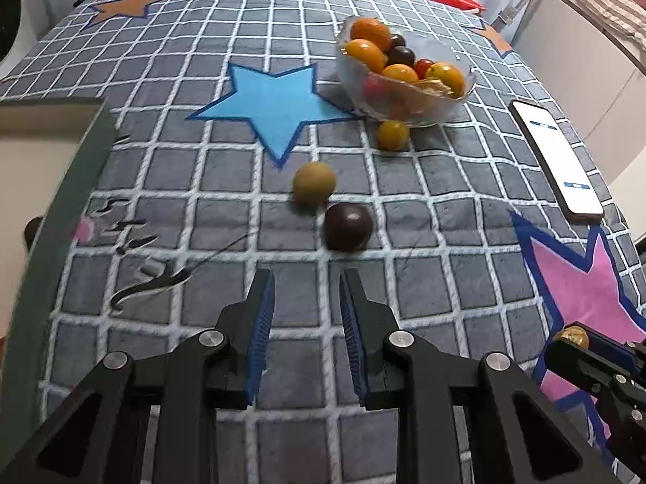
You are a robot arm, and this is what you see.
Measuring in pixels up from the bottom edge of the photo, is the dark fruit at pixel [348, 224] at a greater height than the yellow fruit at pixel [391, 134]? Return JSON. Answer: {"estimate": "no"}
Working up from the photo's lower edge, would the dark fruit at pixel [348, 224] be met sooner than the yellow fruit at pixel [391, 134]? Return JSON. Answer: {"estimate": "yes"}
